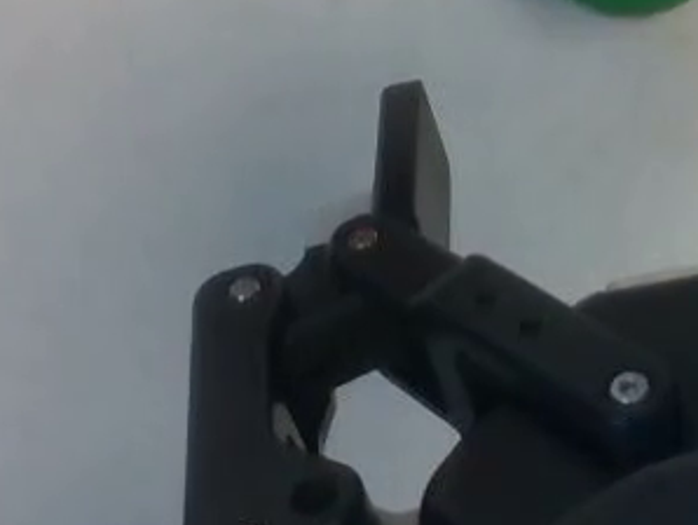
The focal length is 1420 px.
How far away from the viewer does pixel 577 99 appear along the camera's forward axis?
347 millimetres

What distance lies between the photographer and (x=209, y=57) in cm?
34.8

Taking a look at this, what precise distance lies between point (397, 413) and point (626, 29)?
13.7cm

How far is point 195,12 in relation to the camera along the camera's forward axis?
34.1 cm

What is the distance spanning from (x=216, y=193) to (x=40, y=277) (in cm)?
5.6

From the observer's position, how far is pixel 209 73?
350 millimetres

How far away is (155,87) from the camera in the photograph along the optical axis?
1.160 feet

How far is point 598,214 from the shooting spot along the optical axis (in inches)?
14.44

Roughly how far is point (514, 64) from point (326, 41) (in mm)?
45

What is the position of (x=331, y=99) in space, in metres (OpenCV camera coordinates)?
(-0.004, -0.040, 0.352)

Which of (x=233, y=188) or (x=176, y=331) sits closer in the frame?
(x=233, y=188)

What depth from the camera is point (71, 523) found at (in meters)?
0.450

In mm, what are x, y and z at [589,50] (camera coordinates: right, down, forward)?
(58, -51, 338)

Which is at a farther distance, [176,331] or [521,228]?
[176,331]

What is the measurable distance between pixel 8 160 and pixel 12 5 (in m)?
0.044

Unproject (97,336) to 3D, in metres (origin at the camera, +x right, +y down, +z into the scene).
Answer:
(-0.069, 0.020, 0.403)

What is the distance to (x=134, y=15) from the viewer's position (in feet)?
1.123

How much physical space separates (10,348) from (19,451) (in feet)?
0.132

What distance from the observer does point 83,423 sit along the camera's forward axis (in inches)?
16.68

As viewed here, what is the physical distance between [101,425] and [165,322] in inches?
1.76
